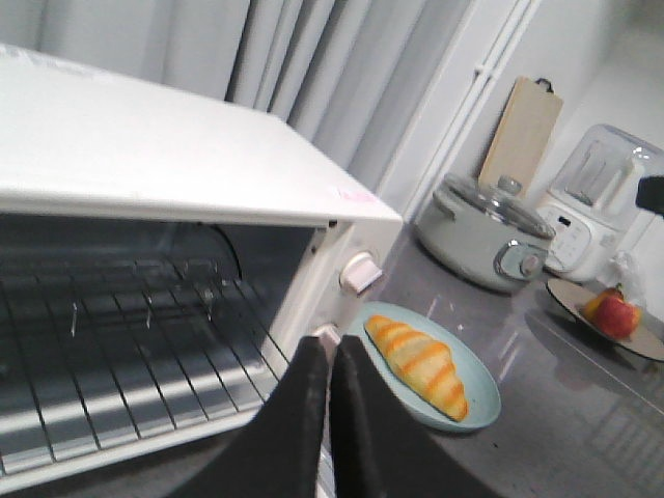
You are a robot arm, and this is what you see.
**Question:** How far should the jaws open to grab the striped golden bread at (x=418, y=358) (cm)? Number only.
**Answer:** 6.2

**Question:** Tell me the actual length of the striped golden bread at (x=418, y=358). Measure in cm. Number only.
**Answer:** 14.2

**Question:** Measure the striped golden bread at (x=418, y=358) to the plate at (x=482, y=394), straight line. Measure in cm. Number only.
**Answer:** 11.1

